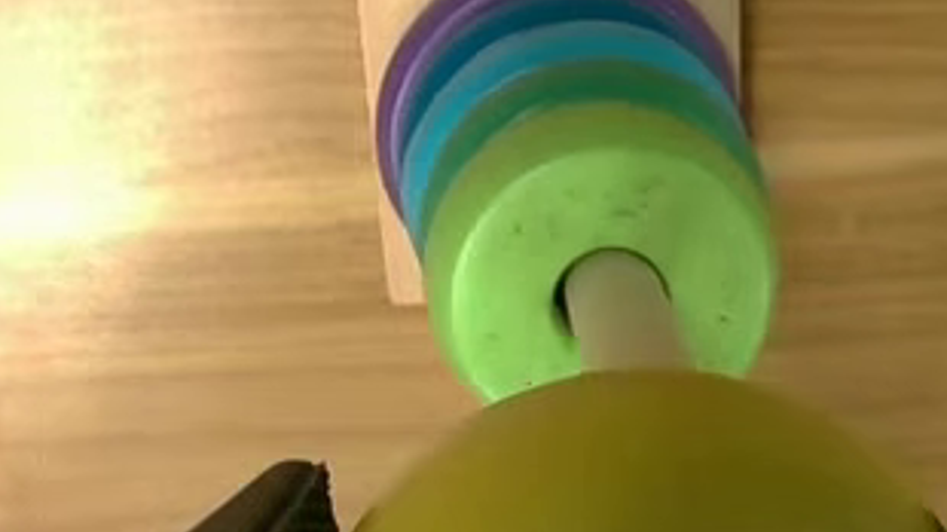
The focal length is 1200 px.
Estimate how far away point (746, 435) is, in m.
0.081
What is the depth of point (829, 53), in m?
0.296
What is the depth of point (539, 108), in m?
0.182
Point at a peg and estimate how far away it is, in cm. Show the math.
Position in the image: (621, 316)
Opposite edges: (573, 329), (670, 302)
Apparent size = sqrt((670 - 573)**2 + (329 - 302)**2) = 101 px
Actual size ~ 1.4 cm
Depth = focal length * actual size / apparent size = 1200 * 1.4 / 101 = 16.6 cm
